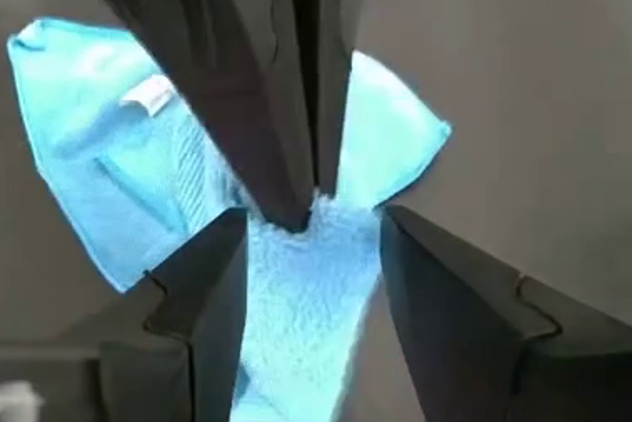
(1) In a selfie-style mirrored version of this photo, is the small white tag at (155, 90) on the right side?
Solution: yes
(2) Which image direction, left or right, takes a centred tool away from the small white tag at (155, 90)?
Solution: right
